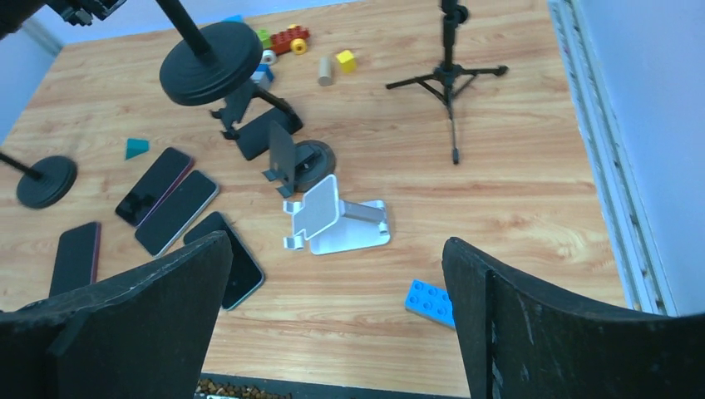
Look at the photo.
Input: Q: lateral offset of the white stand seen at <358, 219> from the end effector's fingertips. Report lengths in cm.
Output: right 1.8
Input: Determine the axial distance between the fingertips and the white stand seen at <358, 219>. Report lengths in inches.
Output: 7.3
